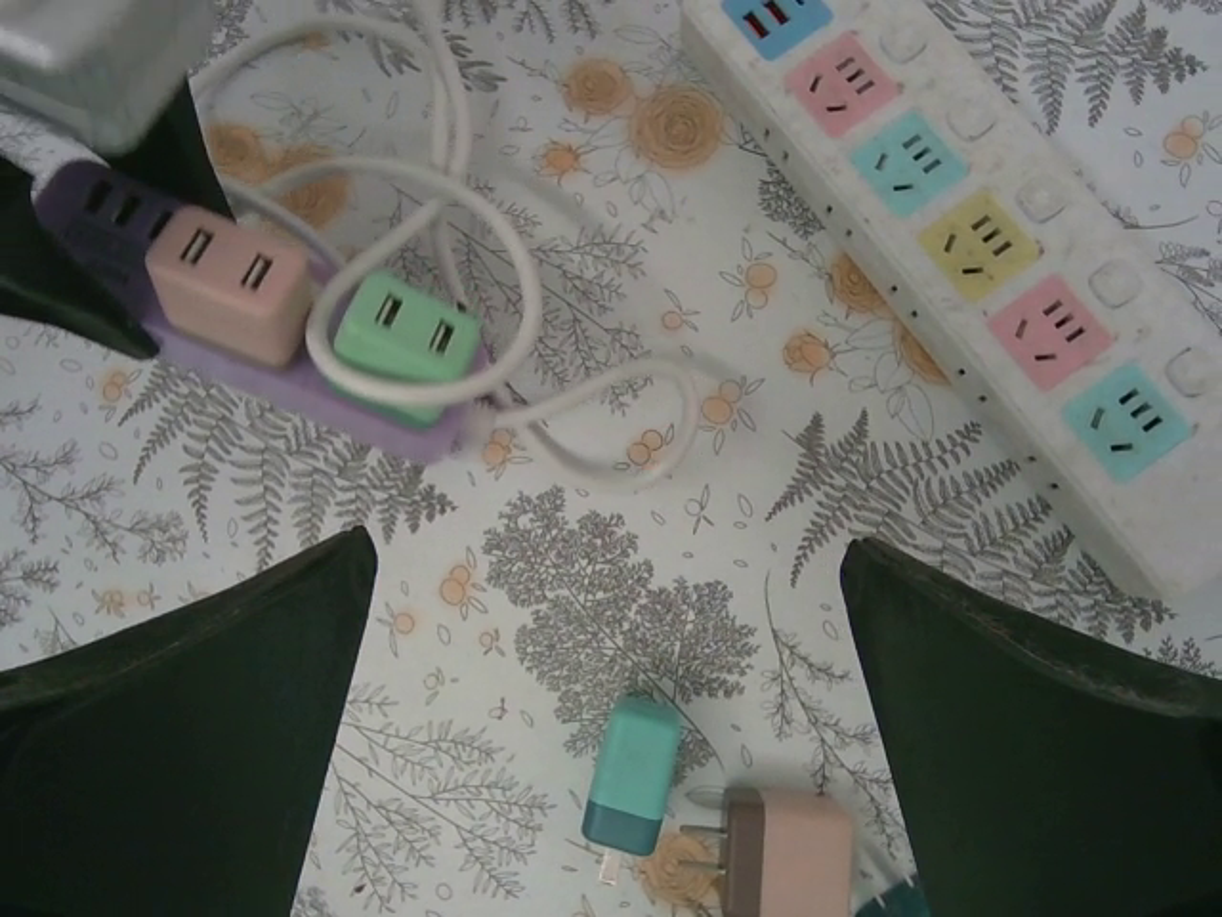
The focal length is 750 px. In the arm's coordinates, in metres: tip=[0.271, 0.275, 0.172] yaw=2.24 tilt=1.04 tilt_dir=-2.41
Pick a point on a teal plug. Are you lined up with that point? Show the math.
Teal plug: pixel (634, 772)
Going straight down, the gripper lands at: (648, 567)
Error right in the picture ≈ -0.002 m
Error up in the picture ≈ -0.071 m
Picture right, in the arm's axes = (cos(yaw), sin(yaw)) = (cos(2.24), sin(2.24)) = (-0.620, 0.784)
Picture up, in the arm's axes = (-sin(yaw), cos(yaw)) = (-0.784, -0.620)
Move = error right × picture right + error up × picture up = -0.002 × (-0.620, 0.784) + (-0.071) × (-0.784, -0.620) = (0.057, 0.042) m
Target = tip + move = (0.271, 0.275) + (0.057, 0.042) = (0.328, 0.317) m
Distance to move = √(0.057² + 0.042²) = 0.071 m
Lined up (within 0.02 m)? 0.071 ≥ 0.02, so no
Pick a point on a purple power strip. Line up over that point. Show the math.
Purple power strip: pixel (104, 214)
Going straight down, the gripper lands at: (648, 567)
Error right in the picture ≈ -0.179 m
Error up in the picture ≈ 0.115 m
Picture right, in the arm's axes = (cos(yaw), sin(yaw)) = (cos(2.24), sin(2.24)) = (-0.620, 0.784)
Picture up, in the arm's axes = (-sin(yaw), cos(yaw)) = (-0.784, -0.620)
Move = error right × picture right + error up × picture up = -0.179 × (-0.620, 0.784) + 0.115 × (-0.784, -0.620) = (0.021, -0.212) m
Target = tip + move = (0.271, 0.275) + (0.021, -0.212) = (0.292, 0.063) m
Distance to move = √(0.021² + (-0.212)²) = 0.213 m
Already lined up (within 0.02 m)? 0.213 ≥ 0.02, so no
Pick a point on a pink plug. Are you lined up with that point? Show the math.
Pink plug: pixel (231, 285)
Going straight down, the gripper lands at: (648, 567)
Error right in the picture ≈ -0.115 m
Error up in the picture ≈ 0.078 m
Picture right, in the arm's axes = (cos(yaw), sin(yaw)) = (cos(2.24), sin(2.24)) = (-0.620, 0.784)
Picture up, in the arm's axes = (-sin(yaw), cos(yaw)) = (-0.784, -0.620)
Move = error right × picture right + error up × picture up = -0.115 × (-0.620, 0.784) + 0.078 × (-0.784, -0.620) = (0.010, -0.139) m
Target = tip + move = (0.271, 0.275) + (0.010, -0.139) = (0.281, 0.136) m
Distance to move = √(0.010² + (-0.139)²) = 0.139 m
Lined up (within 0.02 m)? 0.139 ≥ 0.02, so no
